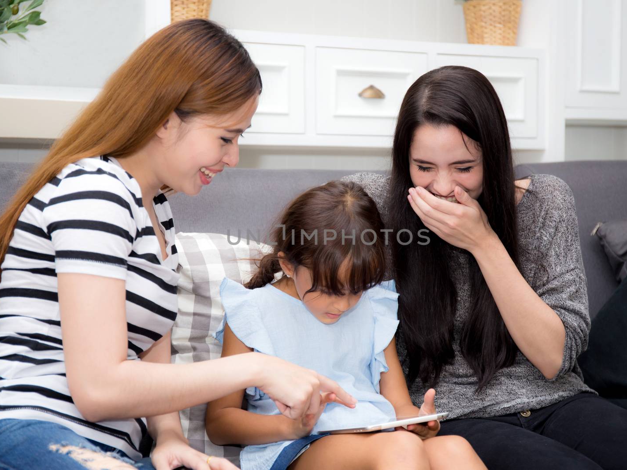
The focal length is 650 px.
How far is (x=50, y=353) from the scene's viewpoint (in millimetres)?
948

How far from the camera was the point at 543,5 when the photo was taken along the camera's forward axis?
2.33m

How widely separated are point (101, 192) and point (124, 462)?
1.22 feet

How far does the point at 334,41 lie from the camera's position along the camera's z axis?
2122mm

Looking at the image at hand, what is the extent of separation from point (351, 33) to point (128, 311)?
6.11 feet

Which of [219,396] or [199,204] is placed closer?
[219,396]

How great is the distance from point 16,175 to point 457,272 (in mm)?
1008

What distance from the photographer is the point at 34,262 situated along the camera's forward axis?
3.12 feet

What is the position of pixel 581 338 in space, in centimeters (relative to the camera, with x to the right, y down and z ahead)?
(56, 22, 135)

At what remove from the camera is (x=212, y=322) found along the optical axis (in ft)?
4.58

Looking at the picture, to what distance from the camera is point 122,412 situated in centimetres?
89

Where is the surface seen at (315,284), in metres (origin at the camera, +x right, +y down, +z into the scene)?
(0.00, 0.09, 1.18)

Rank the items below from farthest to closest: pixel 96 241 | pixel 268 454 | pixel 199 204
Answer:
pixel 199 204 → pixel 268 454 → pixel 96 241

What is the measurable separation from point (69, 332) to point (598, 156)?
2.64 m

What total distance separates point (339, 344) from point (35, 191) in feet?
2.04

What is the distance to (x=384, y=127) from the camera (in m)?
2.20

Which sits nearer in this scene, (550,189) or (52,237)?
(52,237)

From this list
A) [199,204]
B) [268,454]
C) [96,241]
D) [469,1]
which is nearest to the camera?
[96,241]

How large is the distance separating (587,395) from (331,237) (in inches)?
26.5

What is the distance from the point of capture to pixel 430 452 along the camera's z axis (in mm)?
1061

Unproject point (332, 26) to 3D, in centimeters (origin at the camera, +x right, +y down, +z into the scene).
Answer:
(7, -82, 253)

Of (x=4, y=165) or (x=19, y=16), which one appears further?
(x=19, y=16)

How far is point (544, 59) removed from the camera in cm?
233
